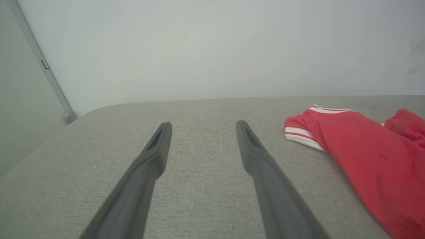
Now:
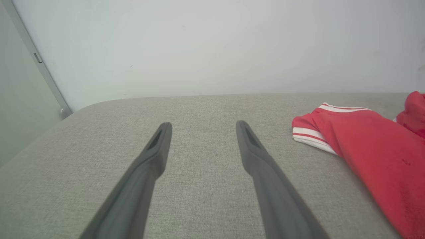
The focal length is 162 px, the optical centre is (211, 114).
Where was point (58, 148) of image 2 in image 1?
[68, 148]
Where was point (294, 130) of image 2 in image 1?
[286, 130]
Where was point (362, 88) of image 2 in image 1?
[355, 91]
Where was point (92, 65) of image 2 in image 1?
[96, 71]
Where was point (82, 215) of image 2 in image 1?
[96, 206]
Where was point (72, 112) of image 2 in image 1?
[76, 117]
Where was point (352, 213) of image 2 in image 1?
[335, 201]
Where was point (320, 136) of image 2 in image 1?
[309, 135]
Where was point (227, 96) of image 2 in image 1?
[226, 100]
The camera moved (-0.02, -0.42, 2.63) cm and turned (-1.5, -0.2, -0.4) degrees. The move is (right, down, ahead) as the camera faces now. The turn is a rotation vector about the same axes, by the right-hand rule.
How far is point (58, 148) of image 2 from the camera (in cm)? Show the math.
Match in image 1: (68, 148)
Lens distortion: too large to triangulate
Estimated depth ≈ 27.6 cm
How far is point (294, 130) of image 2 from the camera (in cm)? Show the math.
Match in image 1: (286, 130)
Lens distortion: small
Corrected for the turn = (286, 130) rotated by (1.5, 0.2, 0.4) degrees = (286, 126)
Disparity in x = 286 - 294 = -8 px, too small to triangulate
Estimated depth ≈ 25.2 cm
